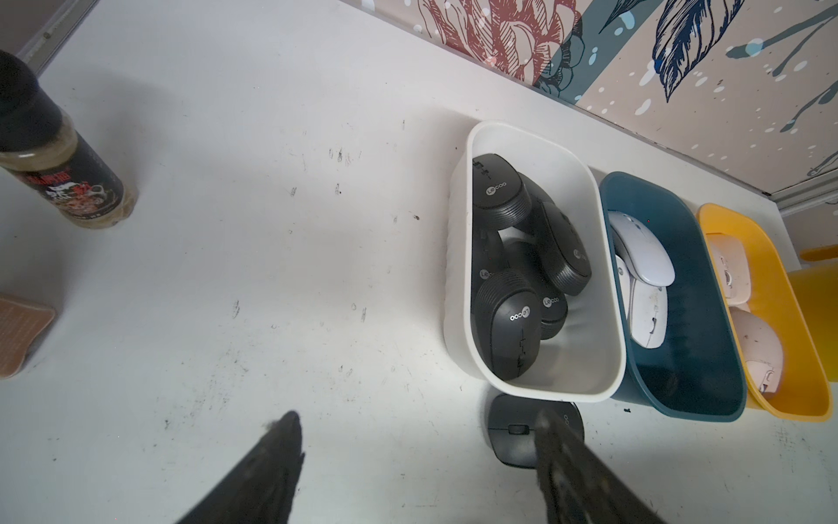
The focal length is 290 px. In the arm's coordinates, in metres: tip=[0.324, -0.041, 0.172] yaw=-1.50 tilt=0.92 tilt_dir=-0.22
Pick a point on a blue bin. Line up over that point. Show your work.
Blue bin: at (685, 377)
Spot straight below the gripper: (345, 402)
Error right in the picture ≈ 0.384 m
Error up in the picture ≈ 0.020 m
Picture right, in the arm's axes = (cos(yaw), sin(yaw)) = (cos(-1.50), sin(-1.50)) = (0.071, -0.997)
Picture up, in the arm's axes = (-sin(yaw), cos(yaw)) = (0.997, 0.071)
Move = error right · picture right + error up · picture up = 0.384 · (0.071, -0.997) + 0.020 · (0.997, 0.071) = (0.047, -0.381) m
Goal = tip + move = (0.324, -0.041) + (0.047, -0.381) = (0.371, -0.422) m
Distance to move = √(0.047² + (-0.381)²) = 0.384 m
Lined up before moving (within 0.02 m)? 0.384 ≥ 0.02, so no
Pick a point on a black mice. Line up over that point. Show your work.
Black mice: at (513, 411)
Spot straight below the gripper: (345, 402)
Error right in the picture ≈ 0.141 m
Error up in the picture ≈ -0.008 m
Picture right, in the arm's axes = (cos(yaw), sin(yaw)) = (cos(-1.50), sin(-1.50)) = (0.071, -0.997)
Picture up, in the arm's axes = (-sin(yaw), cos(yaw)) = (0.997, 0.071)
Move = error right · picture right + error up · picture up = 0.141 · (0.071, -0.997) + (-0.008) · (0.997, 0.071) = (0.002, -0.141) m
Goal = tip + move = (0.324, -0.041) + (0.002, -0.141) = (0.326, -0.182) m
Distance to move = √(0.002² + (-0.141)²) = 0.141 m
Lined up before moving (within 0.02 m)? 0.141 ≥ 0.02, so no
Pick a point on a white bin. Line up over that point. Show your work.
White bin: at (577, 368)
Spot straight below the gripper: (345, 402)
Error right in the picture ≈ 0.213 m
Error up in the picture ≈ 0.027 m
Picture right, in the arm's axes = (cos(yaw), sin(yaw)) = (cos(-1.50), sin(-1.50)) = (0.071, -0.997)
Picture up, in the arm's axes = (-sin(yaw), cos(yaw)) = (0.997, 0.071)
Move = error right · picture right + error up · picture up = 0.213 · (0.071, -0.997) + 0.027 · (0.997, 0.071) = (0.042, -0.210) m
Goal = tip + move = (0.324, -0.041) + (0.042, -0.210) = (0.366, -0.251) m
Distance to move = √(0.042² + (-0.210)²) = 0.214 m
Lined up before moving (within 0.02 m)? 0.214 ≥ 0.02, so no
